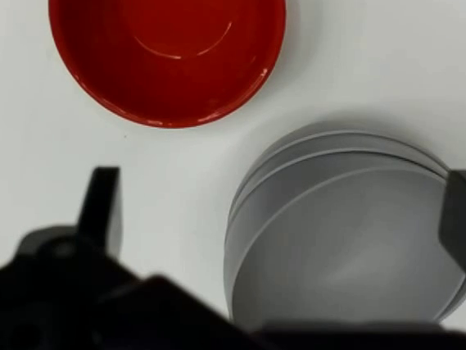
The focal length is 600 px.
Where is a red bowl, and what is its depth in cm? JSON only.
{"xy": [168, 11], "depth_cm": 45.9}
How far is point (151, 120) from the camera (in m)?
0.44
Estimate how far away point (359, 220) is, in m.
0.48
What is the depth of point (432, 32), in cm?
42.9
